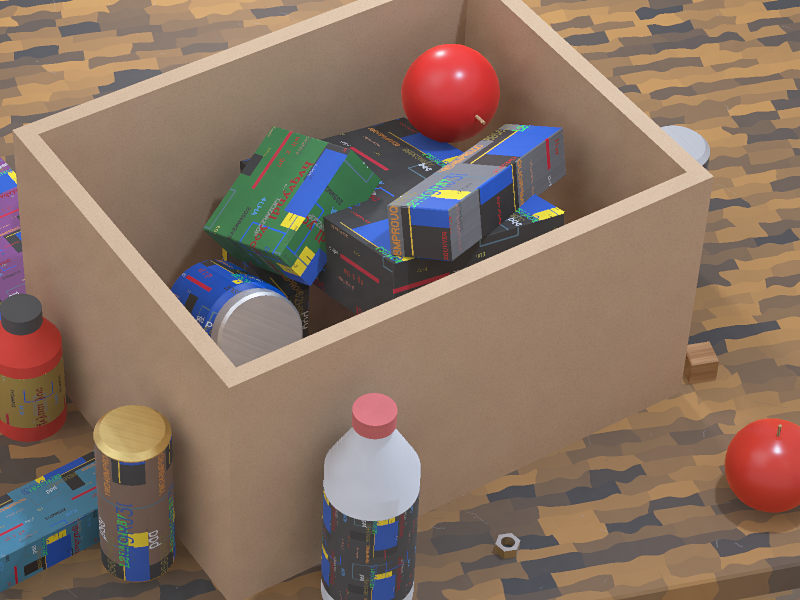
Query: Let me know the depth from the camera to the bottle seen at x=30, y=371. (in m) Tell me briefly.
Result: It's about 1.97 meters away.
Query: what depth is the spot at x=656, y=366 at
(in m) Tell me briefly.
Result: Looks like 2.04 meters.
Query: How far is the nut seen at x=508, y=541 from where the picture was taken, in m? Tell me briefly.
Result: That's 1.96 meters.
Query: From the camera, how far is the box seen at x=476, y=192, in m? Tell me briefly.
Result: 1.90 meters or so.
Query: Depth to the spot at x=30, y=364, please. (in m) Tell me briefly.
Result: Its depth is about 1.96 meters.
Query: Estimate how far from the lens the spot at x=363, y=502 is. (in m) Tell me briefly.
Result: About 1.81 meters.
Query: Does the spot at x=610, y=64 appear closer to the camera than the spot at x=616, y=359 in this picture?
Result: No.
